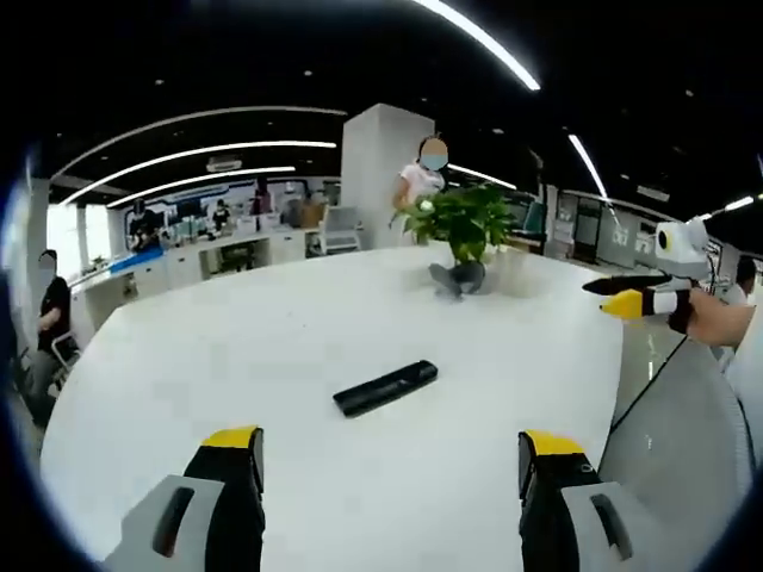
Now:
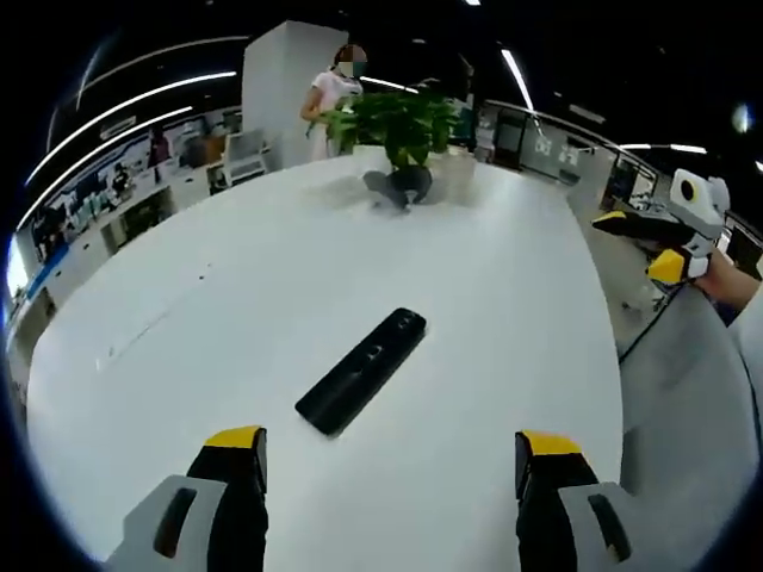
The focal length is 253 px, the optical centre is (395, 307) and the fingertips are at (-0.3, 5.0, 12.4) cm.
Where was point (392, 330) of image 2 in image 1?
[416, 371]
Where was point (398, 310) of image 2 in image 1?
[422, 361]
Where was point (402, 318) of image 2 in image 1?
[424, 366]
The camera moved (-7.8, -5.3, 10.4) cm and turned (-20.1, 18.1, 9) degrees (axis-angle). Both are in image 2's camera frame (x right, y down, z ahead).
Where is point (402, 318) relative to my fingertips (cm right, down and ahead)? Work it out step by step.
Same point in image 1: (424, 366)
Lens distortion: small
Corrected for the turn = (424, 366) rotated by (20.1, -18.1, -9) degrees = (345, 277)
Parallax in x = 345 - 402 = -57 px
Pixels from centre = 345 - 395 = -50 px
Depth = (focal length · move right - pixels from centre · move ahead) / parallax = (253 · (-7.8) - (-50) · 10.4) / (-57) = (-1973.4 - (-520)) / (-57) = -1453.4 / (-57) = 25.5 cm
Right of the camera = (x - centre x) · depth / focal length = (402 - 395) · 25.5 / 253 = 0.7 cm
Down from the camera = (y - centre y) · depth / focal length = (318 - 307) · 25.5 / 253 = 1.1 cm
From the fingertips = (right, down, depth) - fingertips = (0.7, 1.1, 25.5) - (-0.3, 5.0, 12.4) = (1.0, -3.9, 13.1) cm
Between the fingers? no
